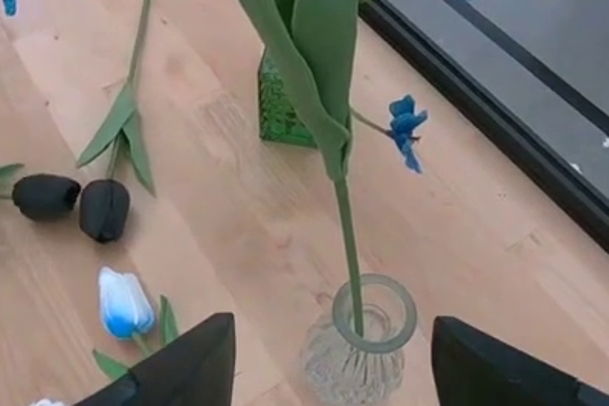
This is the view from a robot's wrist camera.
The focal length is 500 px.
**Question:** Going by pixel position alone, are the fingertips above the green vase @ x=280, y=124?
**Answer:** No.

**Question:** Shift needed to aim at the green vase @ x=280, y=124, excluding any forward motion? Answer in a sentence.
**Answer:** In the plane at right angles to the fingers, the tool must move to align with the green vase @ x=280, y=124 by 0.8 inches left and 0.3 inches up.

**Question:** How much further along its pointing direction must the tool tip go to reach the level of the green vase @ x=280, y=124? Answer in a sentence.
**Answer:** The gripper's remaining advance to be level with the green vase @ x=280, y=124 is 12.0 inches.

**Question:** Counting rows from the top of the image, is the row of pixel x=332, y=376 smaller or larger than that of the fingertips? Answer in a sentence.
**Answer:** The row number is larger for pixel x=332, y=376.

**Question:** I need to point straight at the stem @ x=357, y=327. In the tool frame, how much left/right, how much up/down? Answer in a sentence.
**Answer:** It's 0.7 inches right and 2.2 inches down in the gripper's frame.

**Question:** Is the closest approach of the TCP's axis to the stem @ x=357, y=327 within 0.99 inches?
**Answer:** no

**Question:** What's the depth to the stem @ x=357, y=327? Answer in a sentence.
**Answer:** The distance between the camera and the stem @ x=357, y=327 comes out to 8.6 inches.

